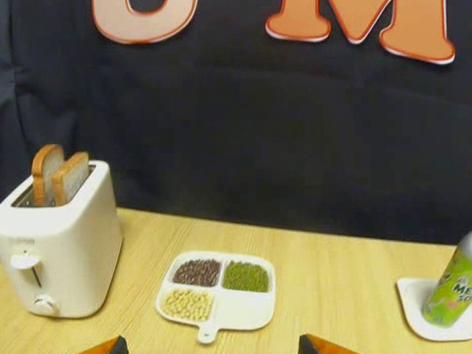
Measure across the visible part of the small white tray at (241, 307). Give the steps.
Real size ≈ 16.5 cm
Edges: (158, 293), (275, 303)
Size in pixels = √((275 − 158)² + (303 − 293)²) = 117 px
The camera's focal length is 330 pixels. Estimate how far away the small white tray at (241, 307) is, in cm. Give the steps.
Depth = focal length × real size ÷ size in pixels = 330 × 16.5 ÷ 117 = 46.5 cm
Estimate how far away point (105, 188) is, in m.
0.464
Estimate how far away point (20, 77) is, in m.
0.660
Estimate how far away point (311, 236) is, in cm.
63.6
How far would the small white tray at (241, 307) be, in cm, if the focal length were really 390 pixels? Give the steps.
Depth = focal length × real size ÷ size in pixels = 390 × 16.5 ÷ 117 = 55.0 cm
